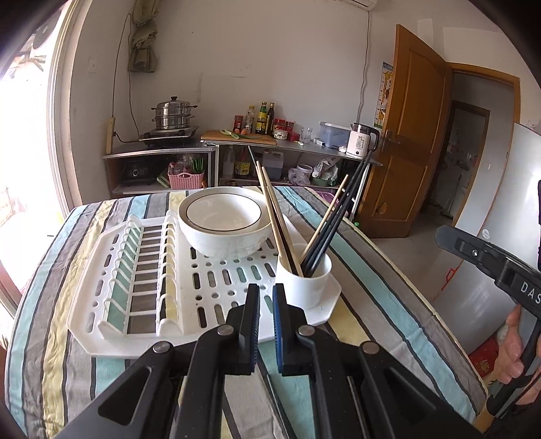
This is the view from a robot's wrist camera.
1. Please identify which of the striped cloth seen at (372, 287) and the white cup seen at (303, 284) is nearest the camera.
In this photo, of the striped cloth seen at (372, 287) and the white cup seen at (303, 284), the one closer to the camera is the white cup.
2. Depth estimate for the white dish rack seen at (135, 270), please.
From where the picture was taken, the white dish rack seen at (135, 270) is about 10.8 inches away.
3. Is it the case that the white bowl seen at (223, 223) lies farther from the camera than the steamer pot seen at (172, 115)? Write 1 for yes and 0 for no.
0
